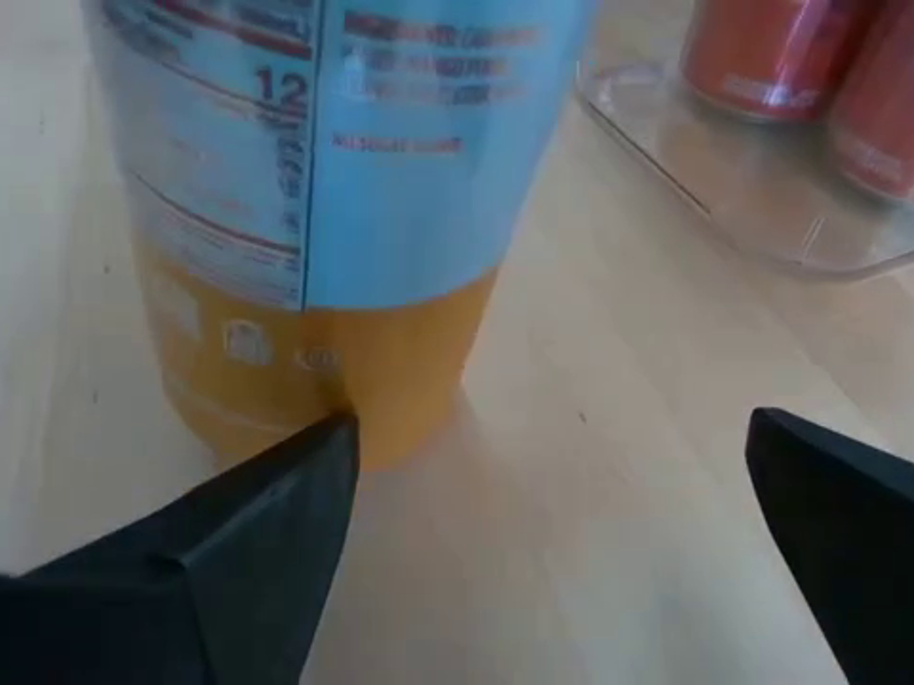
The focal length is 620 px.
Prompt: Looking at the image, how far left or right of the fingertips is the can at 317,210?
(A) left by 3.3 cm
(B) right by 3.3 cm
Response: (A)

